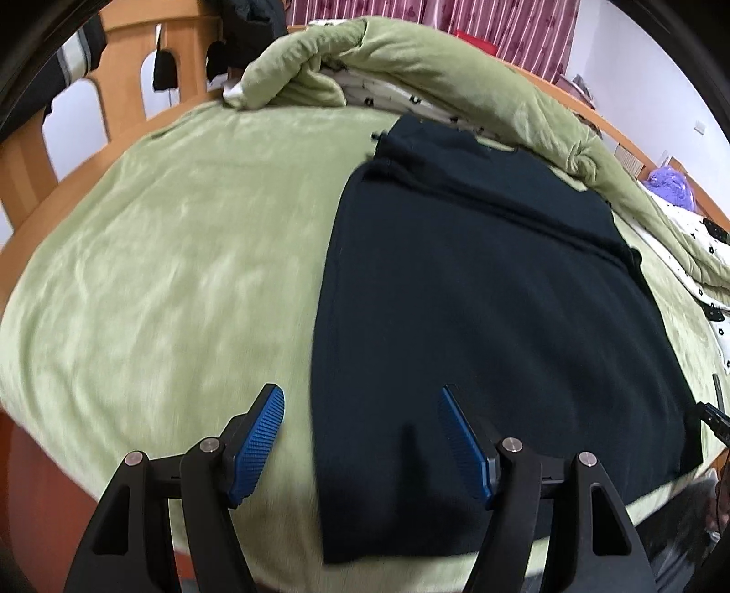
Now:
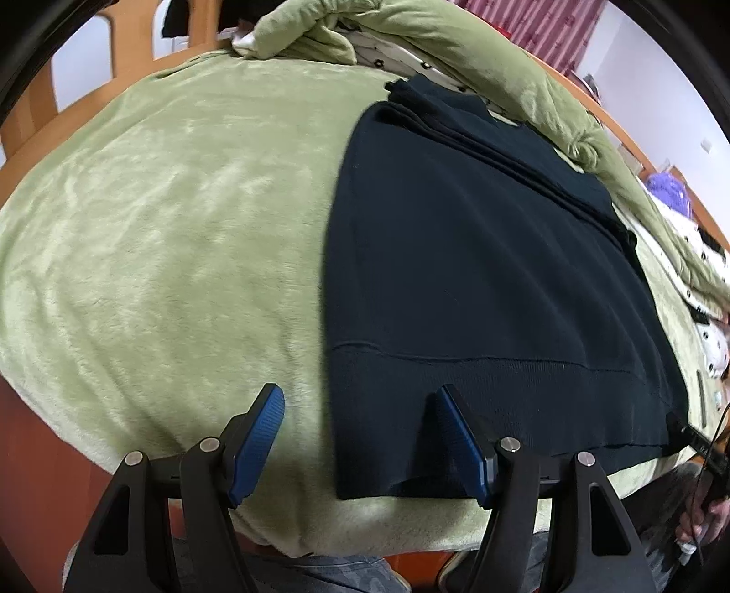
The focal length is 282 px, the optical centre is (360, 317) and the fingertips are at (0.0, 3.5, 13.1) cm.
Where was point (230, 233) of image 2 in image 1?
[229, 343]
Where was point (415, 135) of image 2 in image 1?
[404, 192]
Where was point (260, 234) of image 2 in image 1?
[255, 343]
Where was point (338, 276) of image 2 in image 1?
[325, 383]
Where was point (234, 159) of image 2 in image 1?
[228, 250]
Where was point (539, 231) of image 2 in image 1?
[529, 287]
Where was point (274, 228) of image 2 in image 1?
[267, 334]
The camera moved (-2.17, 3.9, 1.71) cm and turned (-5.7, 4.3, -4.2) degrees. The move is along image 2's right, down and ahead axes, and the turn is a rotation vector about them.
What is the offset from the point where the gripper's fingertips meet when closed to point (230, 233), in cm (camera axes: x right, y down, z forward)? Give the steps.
Same point in image 1: (229, 343)
Lens distortion: too large to triangulate
Depth by eye: about 14.0 cm
Right of the camera: about -7.2 cm
Down from the camera: about -4.7 cm
From the fingertips = (right, down, depth) - fingertips = (-7.2, -4.7, 14.0) - (0.0, 3.5, 13.1) = (-7.2, -8.2, 0.9) cm
Is that point where the fingertips would close? no
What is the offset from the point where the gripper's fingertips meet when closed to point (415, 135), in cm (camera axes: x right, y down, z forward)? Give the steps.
Same point in image 1: (404, 192)
Lens distortion: too large to triangulate
Depth by eye: about 25.2 cm
Right of the camera: about 5.9 cm
Down from the camera: about -19.5 cm
From the fingertips = (right, down, depth) - fingertips = (5.9, -19.5, 25.2) - (0.0, 3.5, 13.1) = (5.9, -23.0, 12.1) cm
Is that point where the fingertips would close? no
